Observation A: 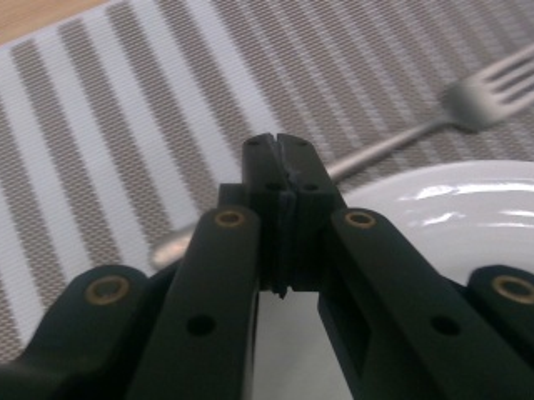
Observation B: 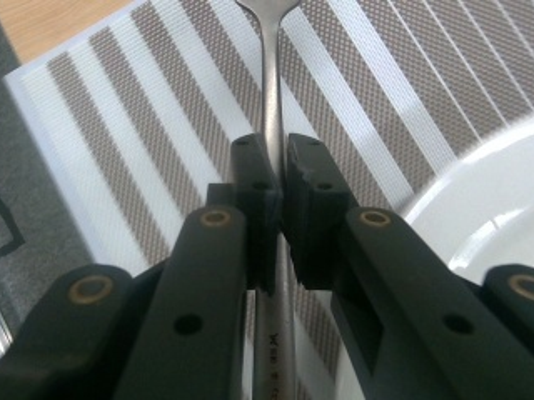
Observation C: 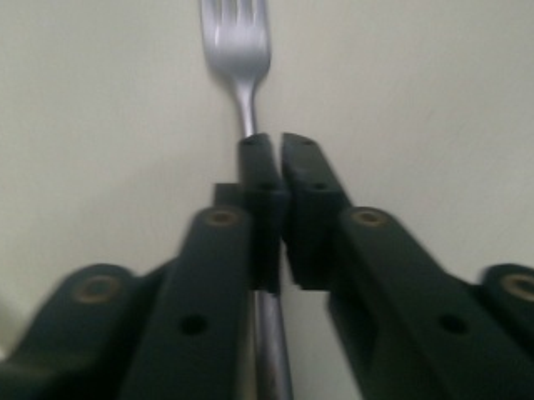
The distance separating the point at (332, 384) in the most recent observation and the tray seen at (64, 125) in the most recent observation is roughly 5.1 in.
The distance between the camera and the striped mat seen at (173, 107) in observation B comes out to 6.2 in.
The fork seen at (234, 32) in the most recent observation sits 5.0 in from the camera.
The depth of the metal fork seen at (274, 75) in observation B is 5.8 in.
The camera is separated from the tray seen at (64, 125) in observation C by 4.6 in.
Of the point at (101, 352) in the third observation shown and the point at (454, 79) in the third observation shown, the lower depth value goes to the point at (101, 352) in the third observation shown.
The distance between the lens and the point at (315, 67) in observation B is 6.2 in.
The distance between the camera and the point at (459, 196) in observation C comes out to 5.6 in.
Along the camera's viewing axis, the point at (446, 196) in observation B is 4.8 in out.
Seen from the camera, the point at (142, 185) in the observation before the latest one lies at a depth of 6.0 in.
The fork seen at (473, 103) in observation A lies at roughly 6.1 in from the camera.
